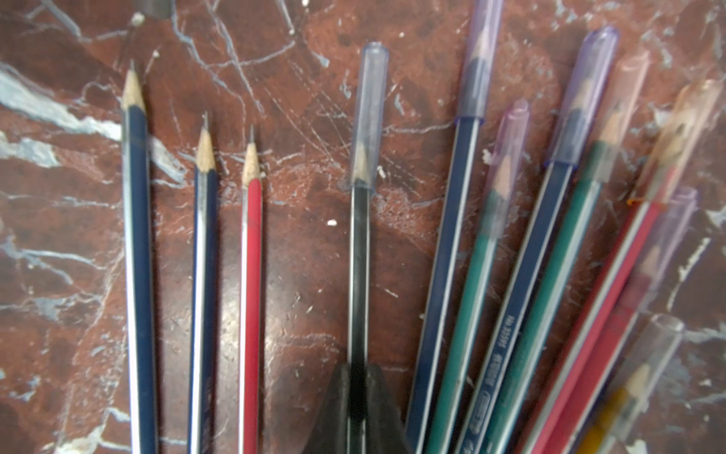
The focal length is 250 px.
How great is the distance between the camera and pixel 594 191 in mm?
91

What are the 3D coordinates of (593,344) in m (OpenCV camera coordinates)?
(0.087, 0.039, 0.093)

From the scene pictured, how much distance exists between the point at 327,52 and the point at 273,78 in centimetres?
2.2

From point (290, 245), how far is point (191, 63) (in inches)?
2.80

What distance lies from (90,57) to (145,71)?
0.064 ft

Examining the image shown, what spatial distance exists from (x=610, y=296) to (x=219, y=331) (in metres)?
0.144

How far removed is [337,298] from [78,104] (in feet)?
0.374

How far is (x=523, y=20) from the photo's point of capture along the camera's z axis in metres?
0.097

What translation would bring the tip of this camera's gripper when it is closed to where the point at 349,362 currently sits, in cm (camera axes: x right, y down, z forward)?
(-0.3, -0.5, -0.2)

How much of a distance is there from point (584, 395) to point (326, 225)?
0.362ft

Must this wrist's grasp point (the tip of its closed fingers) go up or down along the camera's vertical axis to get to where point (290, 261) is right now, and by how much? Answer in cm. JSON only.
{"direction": "up", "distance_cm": 3.9}

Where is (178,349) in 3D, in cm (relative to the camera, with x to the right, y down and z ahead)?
(-6.6, 4.1, 9.4)

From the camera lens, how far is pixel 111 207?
0.092 meters

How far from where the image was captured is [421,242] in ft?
0.319

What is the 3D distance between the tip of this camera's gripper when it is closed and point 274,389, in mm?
32

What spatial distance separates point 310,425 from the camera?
9.7cm

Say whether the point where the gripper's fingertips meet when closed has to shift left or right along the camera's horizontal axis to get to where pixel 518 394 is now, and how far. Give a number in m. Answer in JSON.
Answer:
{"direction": "right", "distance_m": 0.059}

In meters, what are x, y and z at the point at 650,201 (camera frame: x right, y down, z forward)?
(0.107, -0.009, 0.092)

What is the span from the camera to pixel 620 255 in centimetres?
9.3

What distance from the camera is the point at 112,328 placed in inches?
3.67

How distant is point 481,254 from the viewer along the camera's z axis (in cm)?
9.2

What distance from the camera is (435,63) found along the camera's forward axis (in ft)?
0.316
